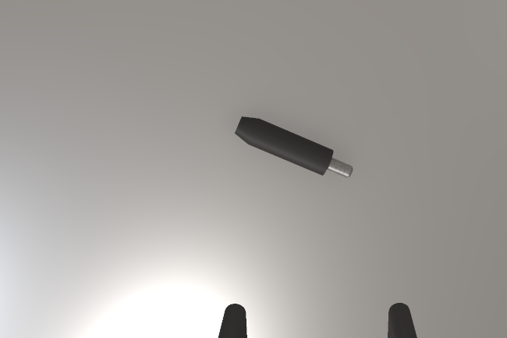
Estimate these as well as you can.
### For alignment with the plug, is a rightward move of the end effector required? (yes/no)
No

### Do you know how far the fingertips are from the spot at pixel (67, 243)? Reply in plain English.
Something like 18.2 centimetres.

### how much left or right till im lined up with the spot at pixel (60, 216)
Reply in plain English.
Looks like 11.6 centimetres left.

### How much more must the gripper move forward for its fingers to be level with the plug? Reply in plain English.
11.9 centimetres in the pointing direction.

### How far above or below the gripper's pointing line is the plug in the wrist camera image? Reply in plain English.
Go 0.5 centimetres up.

